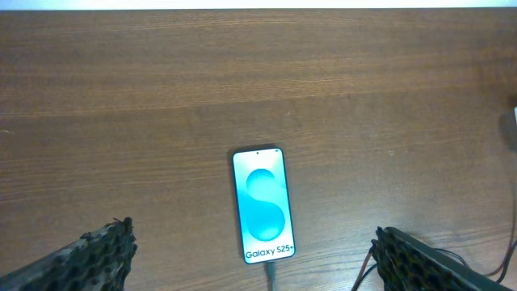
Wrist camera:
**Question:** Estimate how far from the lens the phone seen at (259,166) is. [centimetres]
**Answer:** approximately 38 cm

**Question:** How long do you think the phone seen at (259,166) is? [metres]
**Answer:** approximately 0.16 m

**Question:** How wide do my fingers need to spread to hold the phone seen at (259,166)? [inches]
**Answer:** approximately 3 in

